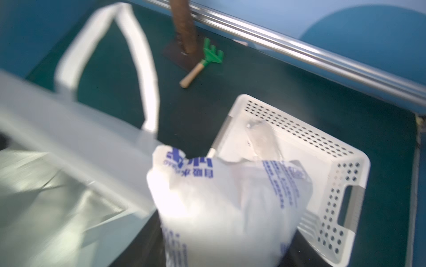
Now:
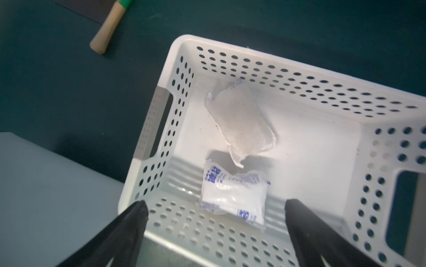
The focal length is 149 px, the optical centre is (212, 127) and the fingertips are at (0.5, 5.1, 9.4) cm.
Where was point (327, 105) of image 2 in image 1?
[312, 146]
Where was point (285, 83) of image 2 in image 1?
[290, 128]
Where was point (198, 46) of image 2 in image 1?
[250, 100]
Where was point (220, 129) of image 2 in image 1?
[251, 145]
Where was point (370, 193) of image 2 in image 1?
[332, 199]
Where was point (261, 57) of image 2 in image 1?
[280, 112]
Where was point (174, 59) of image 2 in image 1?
[237, 103]
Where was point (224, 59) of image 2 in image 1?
[261, 109]
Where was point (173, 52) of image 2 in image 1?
[237, 100]
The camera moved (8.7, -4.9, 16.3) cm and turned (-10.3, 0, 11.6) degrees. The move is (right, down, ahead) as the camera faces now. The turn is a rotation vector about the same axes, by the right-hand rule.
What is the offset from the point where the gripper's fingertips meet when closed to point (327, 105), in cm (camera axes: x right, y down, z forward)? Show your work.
In image 1: (312, 146)
Lens distortion: small, but non-square pixels can throw off triangulation
Depth ≈ 21.4 cm
Right of the camera ≈ 16.6 cm
Down from the camera ≈ -2.9 cm
Offset = (right, down, depth) - fingertips = (16.6, -2.9, 21.4) - (0.5, 5.1, 9.4) = (16.1, -8.0, 12.0) cm
Between the fingers? no
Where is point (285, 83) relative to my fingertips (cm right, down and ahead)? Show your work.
In image 1: (290, 128)
Lens distortion: small
With the camera's turn undone = (290, 128) rotated by (10.3, 0, -11.6) degrees = (288, 85)
Shift in x = 288 - 285 = 3 px, too small to triangulate
Depth ≈ 19.9 cm
Right of the camera ≈ 9.7 cm
Down from the camera ≈ -5.5 cm
Offset = (right, down, depth) - fingertips = (9.7, -5.5, 19.9) - (0.5, 5.1, 9.4) = (9.2, -10.6, 10.5) cm
Between the fingers? no
